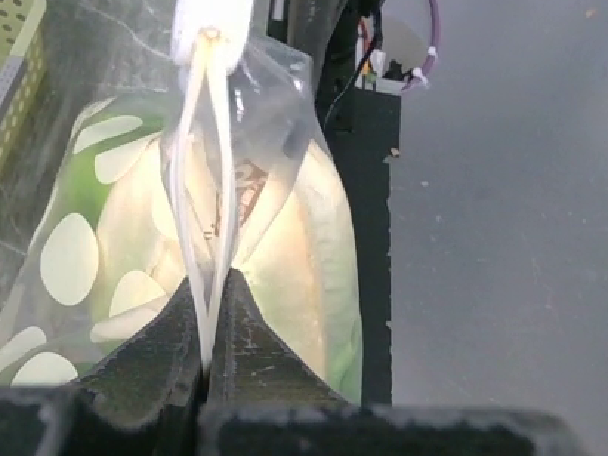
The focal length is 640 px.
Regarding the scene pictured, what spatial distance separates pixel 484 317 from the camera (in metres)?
0.508

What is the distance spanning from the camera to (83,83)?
1.747 feet

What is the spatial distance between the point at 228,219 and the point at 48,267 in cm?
11.0

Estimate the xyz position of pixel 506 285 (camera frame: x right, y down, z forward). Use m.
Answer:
(0.159, 0.045, 0.525)

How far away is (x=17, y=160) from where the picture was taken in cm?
49.0

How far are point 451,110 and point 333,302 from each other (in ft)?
1.455

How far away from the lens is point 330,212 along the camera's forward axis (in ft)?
0.598

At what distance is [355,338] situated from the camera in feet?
0.648

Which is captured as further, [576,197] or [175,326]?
[576,197]

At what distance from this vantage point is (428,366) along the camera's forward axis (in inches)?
18.99

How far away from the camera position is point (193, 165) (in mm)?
108

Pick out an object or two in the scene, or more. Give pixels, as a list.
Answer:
- zipper (225, 159)

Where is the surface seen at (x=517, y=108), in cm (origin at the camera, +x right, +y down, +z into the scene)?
(19.6, -11.1, 60.8)

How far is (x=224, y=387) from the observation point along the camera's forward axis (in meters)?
0.081

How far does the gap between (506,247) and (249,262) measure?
0.417 metres

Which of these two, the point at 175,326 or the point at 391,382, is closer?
the point at 175,326

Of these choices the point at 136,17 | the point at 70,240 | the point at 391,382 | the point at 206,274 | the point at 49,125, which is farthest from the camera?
the point at 136,17

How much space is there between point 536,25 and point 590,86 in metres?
0.083
